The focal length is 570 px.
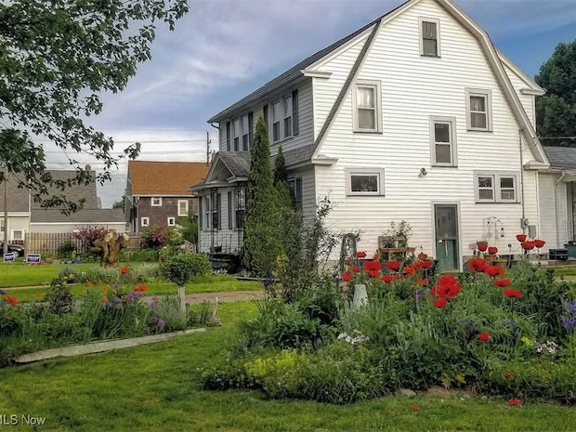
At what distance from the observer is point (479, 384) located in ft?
16.9

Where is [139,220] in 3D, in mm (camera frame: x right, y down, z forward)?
(-12363, 388, 47886)

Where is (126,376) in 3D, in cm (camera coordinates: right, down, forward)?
(-170, 170, 606)

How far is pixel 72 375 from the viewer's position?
613 cm

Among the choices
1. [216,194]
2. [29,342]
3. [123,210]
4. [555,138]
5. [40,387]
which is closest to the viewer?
[40,387]

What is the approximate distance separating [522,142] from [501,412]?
18012 millimetres

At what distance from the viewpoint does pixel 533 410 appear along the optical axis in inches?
181

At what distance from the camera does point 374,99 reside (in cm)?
1885

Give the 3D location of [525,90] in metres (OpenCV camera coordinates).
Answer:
(8.97, -4.74, 21.72)

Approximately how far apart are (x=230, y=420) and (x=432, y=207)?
52.1 ft

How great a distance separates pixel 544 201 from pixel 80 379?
790 inches

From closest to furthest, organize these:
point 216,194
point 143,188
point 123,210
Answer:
point 216,194, point 143,188, point 123,210

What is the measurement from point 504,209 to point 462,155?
2.56 meters

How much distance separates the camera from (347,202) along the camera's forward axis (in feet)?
59.5

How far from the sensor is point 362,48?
61.6 ft

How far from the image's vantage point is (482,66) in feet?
67.0

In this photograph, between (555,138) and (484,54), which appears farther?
(555,138)

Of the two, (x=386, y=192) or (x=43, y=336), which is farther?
(x=386, y=192)

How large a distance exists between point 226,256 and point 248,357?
49.0 ft

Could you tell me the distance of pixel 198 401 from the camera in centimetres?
508

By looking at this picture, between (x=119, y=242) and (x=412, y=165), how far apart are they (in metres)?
10.2

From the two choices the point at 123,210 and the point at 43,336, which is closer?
the point at 43,336

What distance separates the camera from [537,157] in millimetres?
20811
